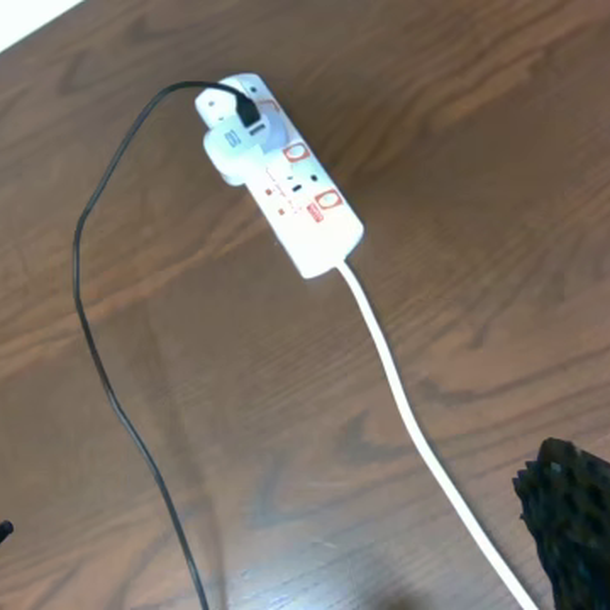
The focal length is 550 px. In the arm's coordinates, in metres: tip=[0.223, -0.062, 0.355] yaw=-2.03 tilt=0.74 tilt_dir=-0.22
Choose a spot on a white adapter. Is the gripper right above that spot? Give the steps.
White adapter: pixel (263, 160)
Going straight down, the gripper lands at: (329, 472)
Offset right in the image: about -0.044 m
Offset up in the image: about 0.259 m
Image right, in the arm's axes = (cos(yaw), sin(yaw)) = (cos(-2.03), sin(-2.03)) = (-0.443, -0.896)
Image up, in the arm's axes = (-sin(yaw), cos(yaw)) = (0.896, -0.443)
Move = offset right * image right + offset up * image up = -0.044 * (-0.443, -0.896) + 0.259 * (0.896, -0.443) = (0.252, -0.075) m
New position = tip + move = (0.223, -0.062) + (0.252, -0.075) = (0.475, -0.137) m
Distance to move = sqrt(0.252^2 + (-0.075)^2) = 0.263 m
Lined up (within 0.02 m)? 0.263 >= 0.02, so no
